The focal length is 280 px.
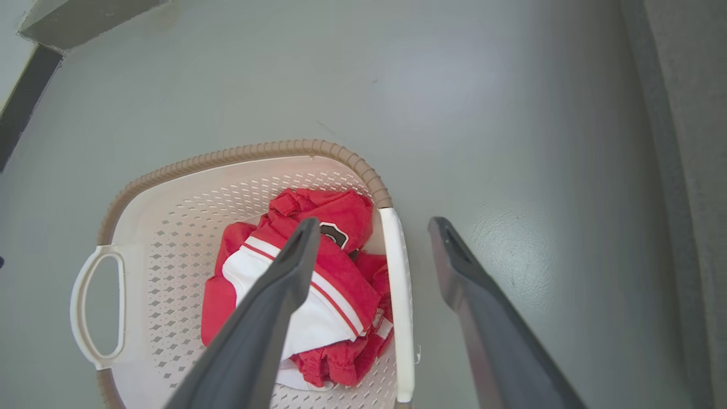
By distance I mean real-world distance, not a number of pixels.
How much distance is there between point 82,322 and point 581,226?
470 mm

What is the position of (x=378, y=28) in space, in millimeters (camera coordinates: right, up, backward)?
(20, 239, -374)

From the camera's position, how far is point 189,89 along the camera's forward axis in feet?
1.597

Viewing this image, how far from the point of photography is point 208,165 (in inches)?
9.64

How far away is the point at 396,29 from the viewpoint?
0.364 m

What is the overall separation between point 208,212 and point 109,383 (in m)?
0.182

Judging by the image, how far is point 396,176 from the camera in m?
0.335

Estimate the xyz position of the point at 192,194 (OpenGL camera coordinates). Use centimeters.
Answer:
(-18.4, 1.0, -29.6)

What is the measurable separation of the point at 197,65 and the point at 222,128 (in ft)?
0.489

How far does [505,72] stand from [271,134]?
318 millimetres

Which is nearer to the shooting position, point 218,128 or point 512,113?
point 512,113

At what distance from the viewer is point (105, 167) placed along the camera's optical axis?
0.543 m

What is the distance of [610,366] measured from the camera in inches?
9.48

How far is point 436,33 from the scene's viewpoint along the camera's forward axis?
0.344 metres

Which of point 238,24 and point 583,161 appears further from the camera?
point 238,24

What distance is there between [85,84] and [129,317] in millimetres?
651

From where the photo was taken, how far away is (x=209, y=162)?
237mm

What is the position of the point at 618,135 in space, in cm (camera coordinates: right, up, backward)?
(24.7, 6.6, -26.0)

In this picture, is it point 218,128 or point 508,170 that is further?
point 218,128

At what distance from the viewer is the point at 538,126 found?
291 millimetres

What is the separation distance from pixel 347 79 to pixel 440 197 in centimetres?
20.9
